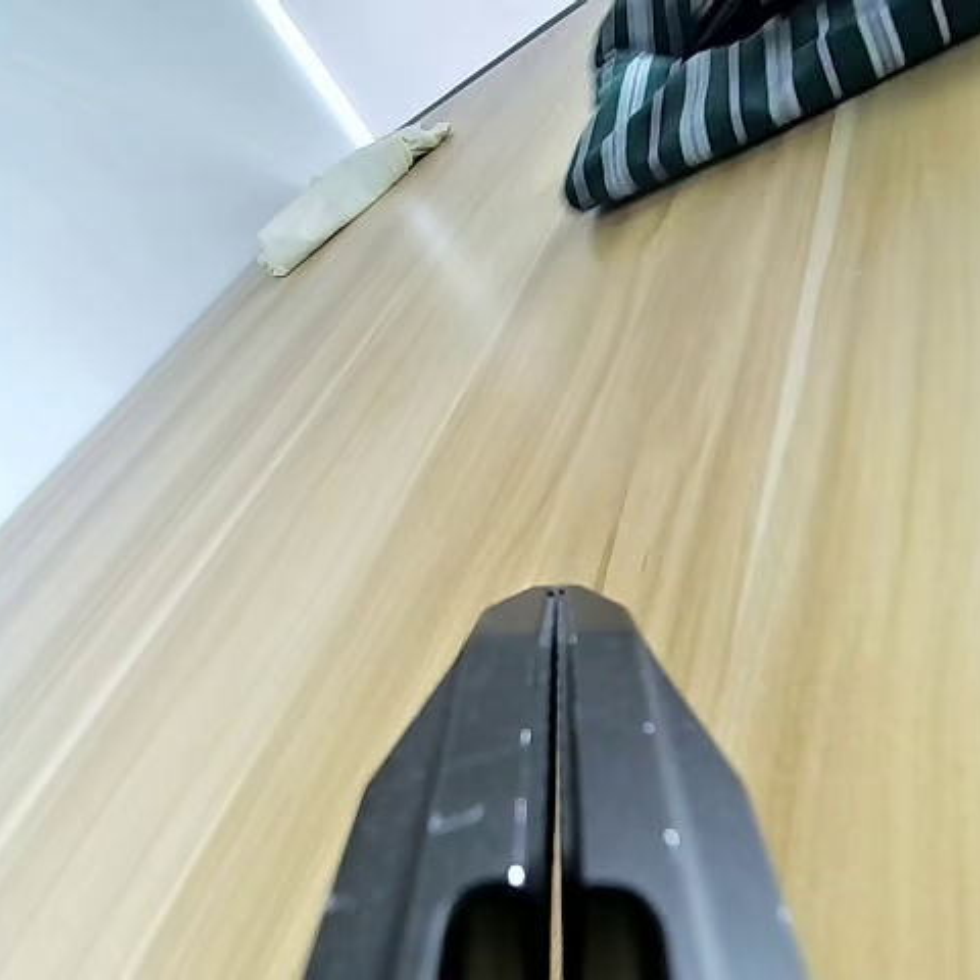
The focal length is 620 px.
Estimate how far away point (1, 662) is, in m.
0.36
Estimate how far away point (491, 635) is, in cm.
7.8
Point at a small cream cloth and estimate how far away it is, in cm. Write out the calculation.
Location: (346, 197)
Edges: (258, 262), (420, 129)
Size in pixels = sqrt((420 - 258)^2 + (262 - 129)^2) = 210 px
Real size: about 21.6 cm
Distance = focal length * real size / size in pixels = 620 * 21.6 / 210 = 63.8 cm
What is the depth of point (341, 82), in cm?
88.0
